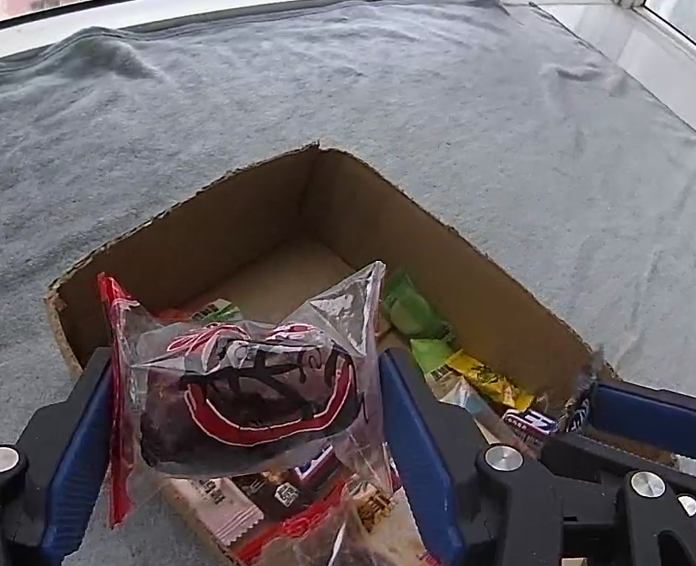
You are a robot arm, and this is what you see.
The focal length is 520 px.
distance pixel (x=570, y=390) and pixel (x=500, y=34)
[cm] Format: JSON
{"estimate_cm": 54.0}
Say the depth of pixel (x=570, y=390). [cm] Format: JSON
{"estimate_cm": 24.3}
How far is pixel (x=275, y=532) from me, looking through this camera, in cm? Format: JSON
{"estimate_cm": 17.2}
How far away from the viewer does pixel (x=0, y=489) sit, in cm? Format: JSON
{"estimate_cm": 6.2}
Which one is less deep in the scene, pixel (x=221, y=273) or pixel (x=500, y=34)? Format: JSON
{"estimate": "pixel (x=221, y=273)"}
Camera-to-pixel (x=89, y=45) range, in cm? Format: JSON
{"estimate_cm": 34.6}
